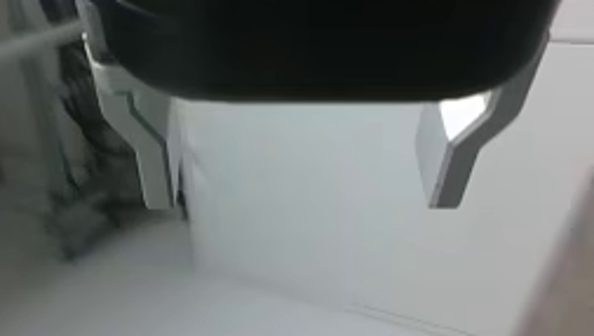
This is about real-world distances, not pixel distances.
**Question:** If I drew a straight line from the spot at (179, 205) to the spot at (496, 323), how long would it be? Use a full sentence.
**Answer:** The spot at (496, 323) lies at a distance from the spot at (179, 205) of about 104 centimeters.

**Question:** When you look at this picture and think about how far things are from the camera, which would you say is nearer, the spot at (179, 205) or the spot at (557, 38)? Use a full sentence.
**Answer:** For the spot at (179, 205) versus the spot at (557, 38), closer to the camera is the spot at (557, 38).

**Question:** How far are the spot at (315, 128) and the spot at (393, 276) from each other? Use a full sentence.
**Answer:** The Euclidean distance from the spot at (315, 128) to the spot at (393, 276) measures 39 centimeters.

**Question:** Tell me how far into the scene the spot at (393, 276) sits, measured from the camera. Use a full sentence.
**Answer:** From the viewpoint of this photo, the spot at (393, 276) is 165 centimeters away.

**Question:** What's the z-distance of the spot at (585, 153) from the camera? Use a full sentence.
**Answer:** In camera coordinates, the spot at (585, 153) has a depth of 133 centimeters.

